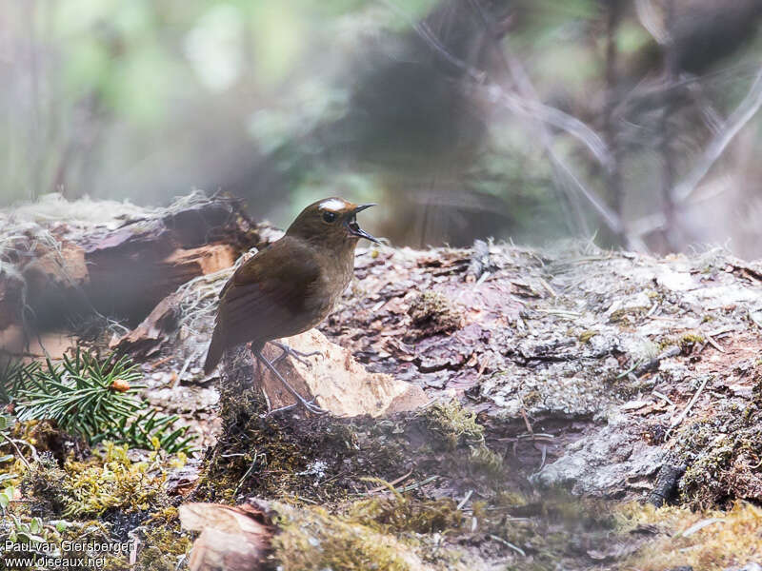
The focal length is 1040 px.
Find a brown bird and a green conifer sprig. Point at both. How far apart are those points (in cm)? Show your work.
Brown bird: pixel (290, 285), depth ≈ 58.8 cm
Green conifer sprig: pixel (95, 402), depth ≈ 64.2 cm
Difference in the image plane ≈ 14.4 cm
Depth difference = 64.2 − 58.8 = 5.4 cm
Straight-line distance = √(difference in the image plane² + depth difference²) = √(14.4² + 5.4²) = 15.4 cm
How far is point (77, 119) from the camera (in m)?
0.749
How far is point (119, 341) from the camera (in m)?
0.647
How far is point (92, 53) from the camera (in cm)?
75.1
